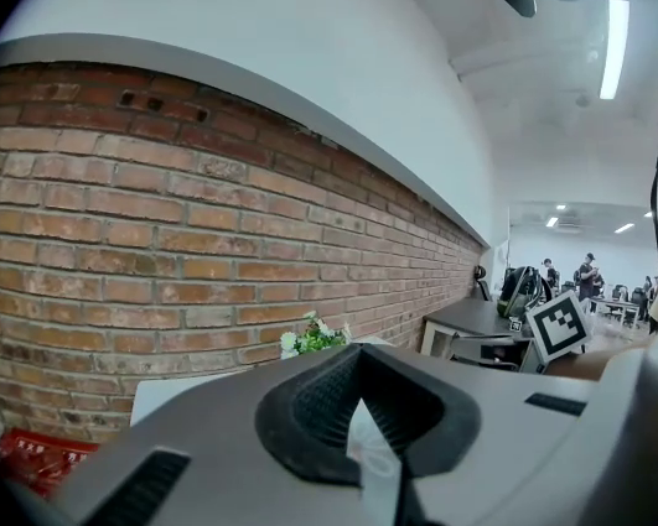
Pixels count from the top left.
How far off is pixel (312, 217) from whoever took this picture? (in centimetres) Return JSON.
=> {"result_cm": 54.5}
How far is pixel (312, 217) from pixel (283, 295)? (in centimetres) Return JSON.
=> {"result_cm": 24.0}
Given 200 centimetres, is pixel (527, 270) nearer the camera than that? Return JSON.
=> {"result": true}
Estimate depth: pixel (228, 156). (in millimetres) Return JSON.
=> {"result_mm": 386}
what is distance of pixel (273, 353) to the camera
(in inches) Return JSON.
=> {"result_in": 20.3}
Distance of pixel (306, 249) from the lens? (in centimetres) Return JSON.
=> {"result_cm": 54.5}
